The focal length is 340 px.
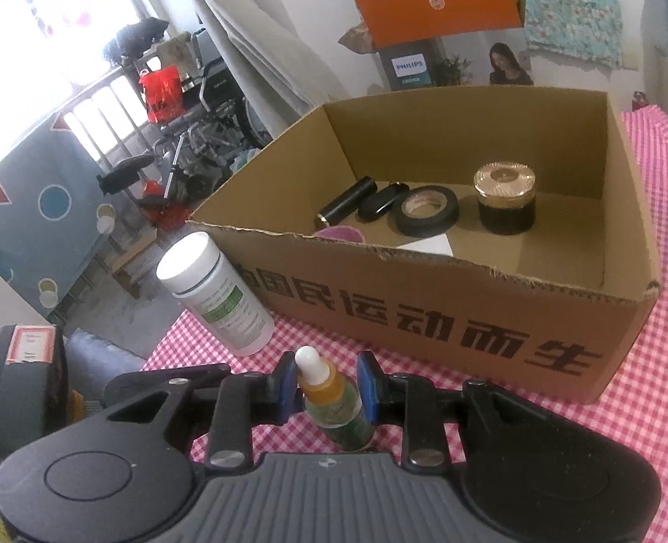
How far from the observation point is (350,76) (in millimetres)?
1284

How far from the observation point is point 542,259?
0.234m

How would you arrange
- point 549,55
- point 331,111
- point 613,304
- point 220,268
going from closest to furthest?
point 613,304
point 220,268
point 331,111
point 549,55

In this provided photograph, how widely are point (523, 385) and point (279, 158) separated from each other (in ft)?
0.928

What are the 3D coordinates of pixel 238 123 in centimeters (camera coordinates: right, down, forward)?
(-45.3, -70.8, 147.7)

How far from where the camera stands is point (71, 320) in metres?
1.563

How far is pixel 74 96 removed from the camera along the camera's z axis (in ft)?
4.579

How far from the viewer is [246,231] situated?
206 mm

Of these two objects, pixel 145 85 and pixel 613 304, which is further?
pixel 145 85

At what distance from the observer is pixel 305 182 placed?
1.144 ft

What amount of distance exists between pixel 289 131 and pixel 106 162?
1.967m

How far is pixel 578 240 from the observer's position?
0.230 m

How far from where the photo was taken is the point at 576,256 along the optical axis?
0.222 meters

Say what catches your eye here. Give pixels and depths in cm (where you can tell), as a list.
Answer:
- corrugated cardboard box (444, 328): 17.0 cm
- small glass dropper bottle (338, 405)

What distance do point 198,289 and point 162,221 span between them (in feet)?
5.533

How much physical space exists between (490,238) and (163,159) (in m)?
1.565

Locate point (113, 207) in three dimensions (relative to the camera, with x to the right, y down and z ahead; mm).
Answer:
(-1325, -395, 1724)

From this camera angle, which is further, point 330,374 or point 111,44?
point 111,44
